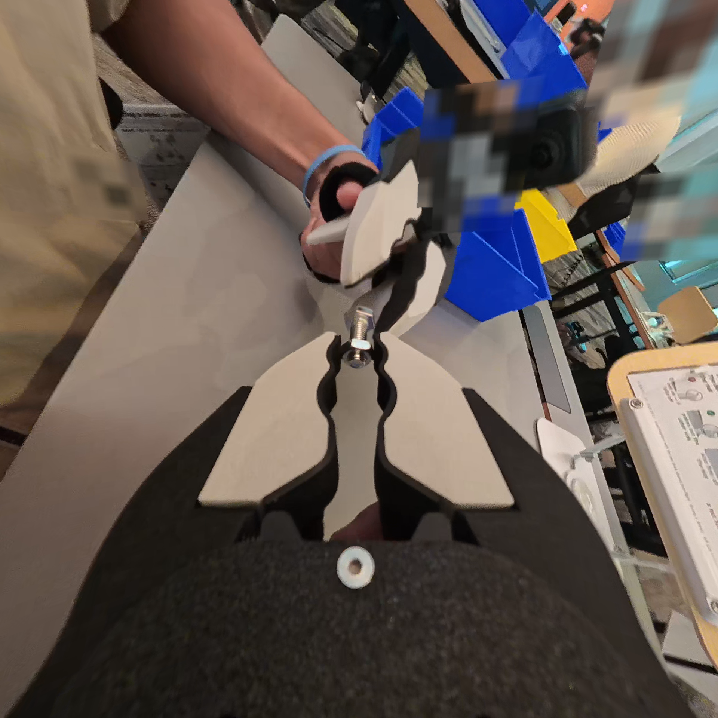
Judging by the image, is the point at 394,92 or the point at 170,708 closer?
the point at 170,708

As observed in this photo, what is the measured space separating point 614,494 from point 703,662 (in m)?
0.74

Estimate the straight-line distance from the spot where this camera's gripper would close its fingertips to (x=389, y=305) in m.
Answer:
0.04

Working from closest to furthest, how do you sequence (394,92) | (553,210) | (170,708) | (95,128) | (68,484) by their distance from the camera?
(170,708)
(68,484)
(95,128)
(553,210)
(394,92)

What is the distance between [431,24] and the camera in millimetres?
516

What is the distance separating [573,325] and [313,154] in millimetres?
3518

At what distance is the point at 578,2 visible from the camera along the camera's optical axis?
260.0 cm

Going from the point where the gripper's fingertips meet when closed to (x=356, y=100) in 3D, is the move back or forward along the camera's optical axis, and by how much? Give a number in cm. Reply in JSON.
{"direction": "forward", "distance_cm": 39.0}

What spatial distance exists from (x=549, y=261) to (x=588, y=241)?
1430 millimetres

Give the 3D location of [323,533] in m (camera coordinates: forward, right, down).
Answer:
(0.219, -0.026, 0.127)

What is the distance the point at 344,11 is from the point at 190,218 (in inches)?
28.62

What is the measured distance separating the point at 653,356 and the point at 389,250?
0.43 meters

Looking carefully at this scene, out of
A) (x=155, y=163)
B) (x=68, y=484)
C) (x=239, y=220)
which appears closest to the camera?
(x=68, y=484)

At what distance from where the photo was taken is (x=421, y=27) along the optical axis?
1.764 feet

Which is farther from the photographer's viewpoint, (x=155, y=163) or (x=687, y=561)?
(x=155, y=163)

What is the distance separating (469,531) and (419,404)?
36 millimetres

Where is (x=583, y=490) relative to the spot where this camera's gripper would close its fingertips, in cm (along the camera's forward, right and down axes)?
(31.4, 34.2, 21.0)

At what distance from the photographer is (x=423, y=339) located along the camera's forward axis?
38.6 centimetres

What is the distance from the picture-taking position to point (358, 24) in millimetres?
658

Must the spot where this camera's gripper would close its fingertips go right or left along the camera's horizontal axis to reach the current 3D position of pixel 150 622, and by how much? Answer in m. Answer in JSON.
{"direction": "left", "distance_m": 0.029}

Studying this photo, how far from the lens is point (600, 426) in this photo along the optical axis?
238.9 cm

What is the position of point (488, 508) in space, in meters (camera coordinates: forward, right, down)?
(0.062, 0.027, 0.031)

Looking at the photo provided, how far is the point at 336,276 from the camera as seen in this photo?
238 mm

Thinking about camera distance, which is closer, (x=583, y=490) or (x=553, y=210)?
(x=583, y=490)

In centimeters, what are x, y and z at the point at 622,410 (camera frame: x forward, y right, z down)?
(37.0, 32.4, 6.3)

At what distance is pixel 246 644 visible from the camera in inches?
1.62

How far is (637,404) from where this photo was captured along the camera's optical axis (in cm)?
35.8
